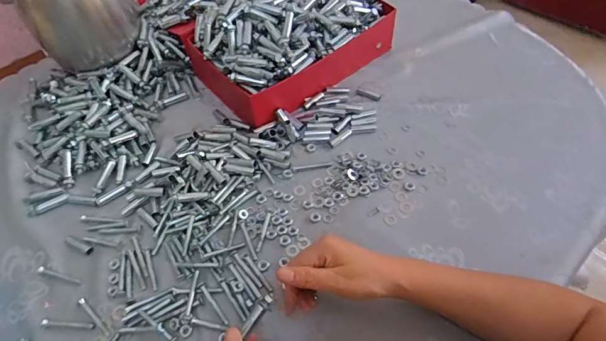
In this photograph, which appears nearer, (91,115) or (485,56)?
(91,115)

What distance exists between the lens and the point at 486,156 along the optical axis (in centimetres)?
54.7

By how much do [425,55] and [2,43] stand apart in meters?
0.754

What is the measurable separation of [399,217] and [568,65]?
43.4 cm

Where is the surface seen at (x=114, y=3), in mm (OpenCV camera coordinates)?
(-302, -268, 620)

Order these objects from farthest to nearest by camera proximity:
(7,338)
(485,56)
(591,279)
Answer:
1. (591,279)
2. (485,56)
3. (7,338)

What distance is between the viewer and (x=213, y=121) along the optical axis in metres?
0.609

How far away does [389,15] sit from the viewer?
0.639 metres

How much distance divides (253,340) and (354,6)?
0.528 metres

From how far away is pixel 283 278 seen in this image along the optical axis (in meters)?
0.363

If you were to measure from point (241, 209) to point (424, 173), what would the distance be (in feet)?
0.829

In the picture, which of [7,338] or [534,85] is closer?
[7,338]

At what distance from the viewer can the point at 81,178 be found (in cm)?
54.8

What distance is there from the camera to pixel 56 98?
625 millimetres

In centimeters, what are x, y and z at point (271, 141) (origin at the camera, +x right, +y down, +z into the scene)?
(-4.5, -4.1, 55.8)

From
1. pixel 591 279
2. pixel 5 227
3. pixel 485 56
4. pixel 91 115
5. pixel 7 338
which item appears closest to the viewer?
pixel 7 338

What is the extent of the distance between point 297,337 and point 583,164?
45.1cm

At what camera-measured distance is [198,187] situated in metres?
0.522

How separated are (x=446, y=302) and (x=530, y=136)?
333 millimetres

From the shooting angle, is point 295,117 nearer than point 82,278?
No

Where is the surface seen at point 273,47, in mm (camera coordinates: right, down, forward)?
(-43, -175, 550)

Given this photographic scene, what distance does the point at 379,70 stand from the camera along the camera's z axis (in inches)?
25.97

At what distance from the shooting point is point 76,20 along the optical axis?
59.4cm
